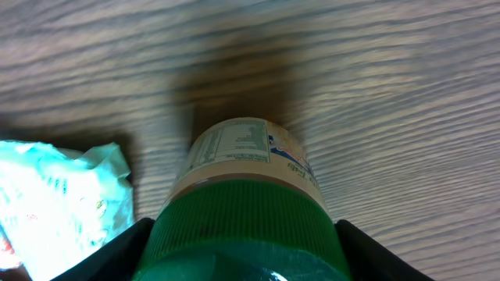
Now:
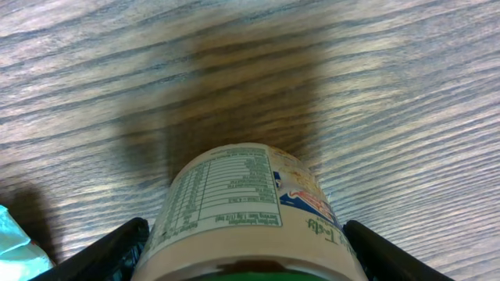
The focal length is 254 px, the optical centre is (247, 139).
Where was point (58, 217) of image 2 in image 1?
[142, 161]
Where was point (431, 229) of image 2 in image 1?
[434, 193]
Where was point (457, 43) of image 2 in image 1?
[470, 43]
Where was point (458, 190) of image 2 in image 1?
[458, 162]
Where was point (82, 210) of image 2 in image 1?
[161, 157]
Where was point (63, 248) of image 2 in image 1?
[144, 188]
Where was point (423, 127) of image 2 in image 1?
[436, 107]
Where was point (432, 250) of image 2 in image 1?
[432, 212]
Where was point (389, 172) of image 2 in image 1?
[406, 143]
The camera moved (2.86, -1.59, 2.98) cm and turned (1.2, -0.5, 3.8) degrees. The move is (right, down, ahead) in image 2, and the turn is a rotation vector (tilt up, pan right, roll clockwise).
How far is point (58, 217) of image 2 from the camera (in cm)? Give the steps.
In image 1: (142, 161)
Lens distortion: small
Without the rotation = (142, 161) rotated by (-1.2, 0.5, -3.8) degrees = (146, 173)
Shift in x = 146 - 58 = 88 px
Pixels from centre = 146 - 247 = -101 px
Depth = (focal length · move right - pixels from centre · move ahead) / shift = (254 · 2.86 - (-101) · 2.98) / 88 = (726.44 - (-300.98)) / 88 = 1027.42 / 88 = 11.7 cm
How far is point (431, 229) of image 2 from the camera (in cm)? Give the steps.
In image 1: (434, 193)
Lens distortion: small
Without the rotation = (434, 193) rotated by (-1.2, 0.5, -3.8) degrees = (442, 186)
Shift in y = 186 - 229 = -43 px
Pixels from centre = 186 - 139 = 47 px
Depth = (focal length · move down - pixels from centre · move ahead) / shift = (254 · (-1.59) - 47 · 2.98) / (-43) = (-403.86 - 140.06) / (-43) = -543.92 / (-43) = 12.6 cm
